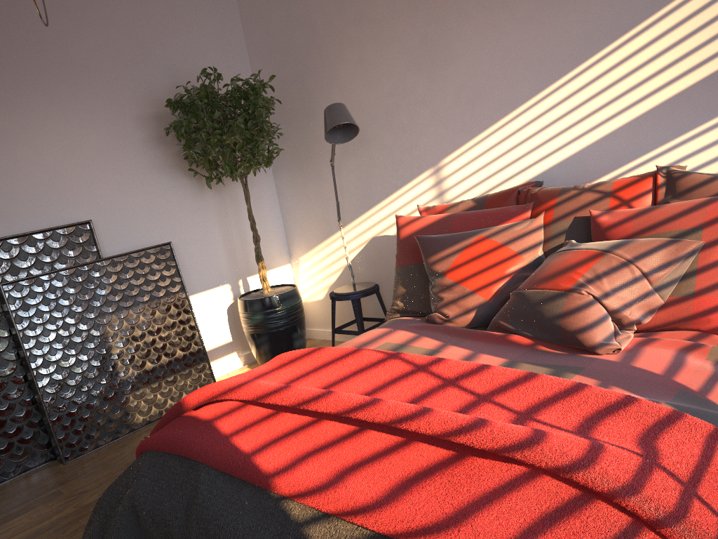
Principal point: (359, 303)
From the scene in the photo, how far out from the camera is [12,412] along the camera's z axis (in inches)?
130

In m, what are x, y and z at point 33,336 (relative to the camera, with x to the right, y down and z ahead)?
(-1.74, 0.18, 3.32)

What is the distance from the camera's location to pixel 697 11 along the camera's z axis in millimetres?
2623

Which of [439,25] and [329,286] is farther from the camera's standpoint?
[329,286]

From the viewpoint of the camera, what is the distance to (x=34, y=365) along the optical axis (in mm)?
3304

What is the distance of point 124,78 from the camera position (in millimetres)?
3855

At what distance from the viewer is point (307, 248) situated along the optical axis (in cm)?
470

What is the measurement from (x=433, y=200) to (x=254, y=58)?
1806 millimetres

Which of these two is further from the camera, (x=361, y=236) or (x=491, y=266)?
(x=361, y=236)

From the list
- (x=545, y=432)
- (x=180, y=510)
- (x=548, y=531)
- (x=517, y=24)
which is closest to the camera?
(x=548, y=531)

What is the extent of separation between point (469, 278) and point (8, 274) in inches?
95.7

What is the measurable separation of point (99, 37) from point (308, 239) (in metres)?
1.87

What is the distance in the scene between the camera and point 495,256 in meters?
2.78

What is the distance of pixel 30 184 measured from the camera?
3.48m

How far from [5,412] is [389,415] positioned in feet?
8.41

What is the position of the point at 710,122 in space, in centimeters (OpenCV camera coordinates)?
(153, -79, 271)

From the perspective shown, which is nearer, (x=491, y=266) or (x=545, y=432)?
(x=545, y=432)

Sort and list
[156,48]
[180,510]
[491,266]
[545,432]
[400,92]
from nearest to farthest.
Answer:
1. [545,432]
2. [180,510]
3. [491,266]
4. [400,92]
5. [156,48]

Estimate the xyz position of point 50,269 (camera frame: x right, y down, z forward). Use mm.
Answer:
(-1725, -193, 3476)

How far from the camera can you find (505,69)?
326cm

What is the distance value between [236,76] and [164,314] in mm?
1529

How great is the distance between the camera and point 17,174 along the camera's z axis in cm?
342

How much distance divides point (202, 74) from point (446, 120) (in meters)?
1.56
